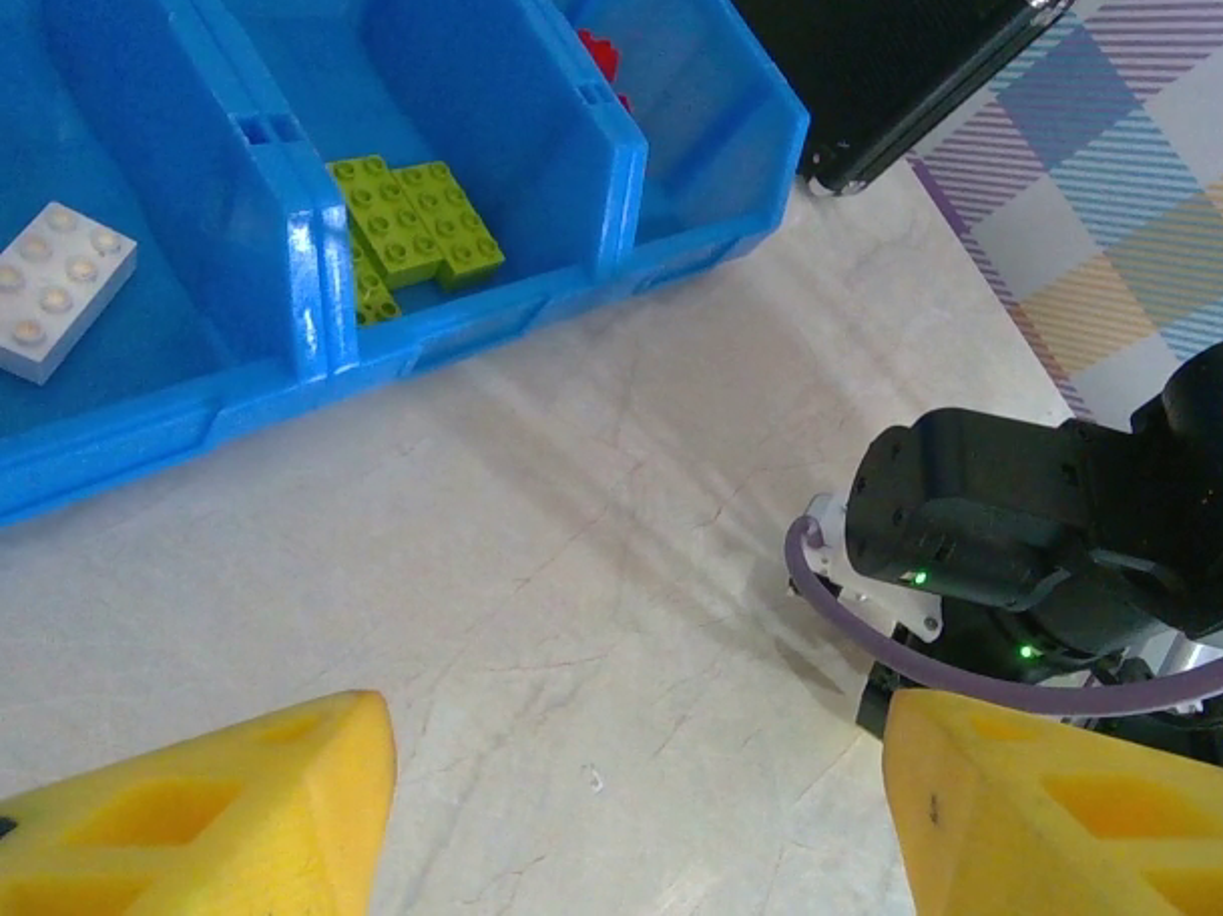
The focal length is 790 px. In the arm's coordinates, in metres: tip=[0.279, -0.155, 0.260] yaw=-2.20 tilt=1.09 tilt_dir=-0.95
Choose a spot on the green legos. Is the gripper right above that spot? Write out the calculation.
Green legos: pixel (412, 223)
Going straight down, the gripper lands at: (279, 851)
Gap right in the picture: about -0.002 m
Gap up in the picture: about 0.267 m
Picture right, in the arm's axes = (cos(yaw), sin(yaw)) = (cos(-2.20), sin(-2.20)) = (-0.589, -0.808)
Picture up, in the arm's axes = (-sin(yaw), cos(yaw)) = (0.808, -0.589)
Move = gap right * picture right + gap up * picture up = -0.002 * (-0.589, -0.808) + 0.267 * (0.808, -0.589) = (0.217, -0.156) m
Goal = tip + move = (0.279, -0.155) + (0.217, -0.156) = (0.496, -0.311) m
Distance to move = sqrt(0.217^2 + (-0.156)^2) = 0.267 m
Lined up (within 0.02 m)? 0.267 >= 0.02, so no
